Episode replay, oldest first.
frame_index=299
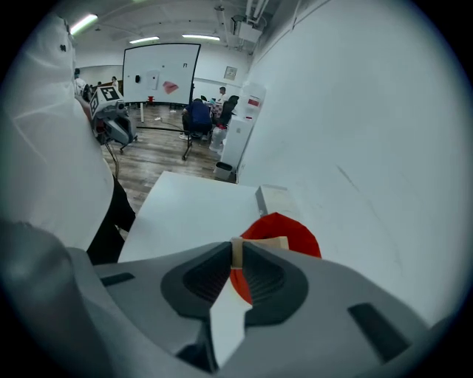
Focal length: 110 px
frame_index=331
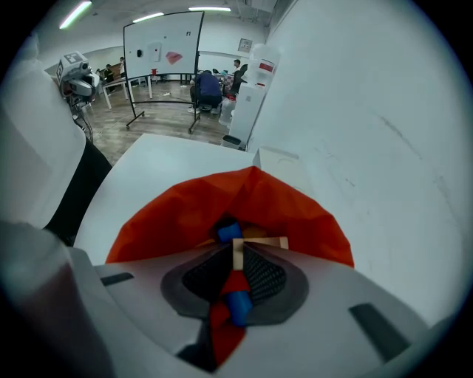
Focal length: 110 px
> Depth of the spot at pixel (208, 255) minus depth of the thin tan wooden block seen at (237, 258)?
about -1.0 inches
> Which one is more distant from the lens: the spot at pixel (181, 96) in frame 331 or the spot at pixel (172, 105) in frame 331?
the spot at pixel (181, 96) in frame 331
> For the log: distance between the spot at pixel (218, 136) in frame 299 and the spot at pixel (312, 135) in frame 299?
about 72.6 inches
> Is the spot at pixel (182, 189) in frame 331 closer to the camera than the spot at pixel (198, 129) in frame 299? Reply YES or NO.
YES
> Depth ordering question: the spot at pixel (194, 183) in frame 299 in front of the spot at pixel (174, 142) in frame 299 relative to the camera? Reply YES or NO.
YES
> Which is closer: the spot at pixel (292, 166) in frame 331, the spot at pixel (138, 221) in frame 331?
the spot at pixel (138, 221) in frame 331
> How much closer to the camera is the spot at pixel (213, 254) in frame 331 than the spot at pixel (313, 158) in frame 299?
11.5 inches
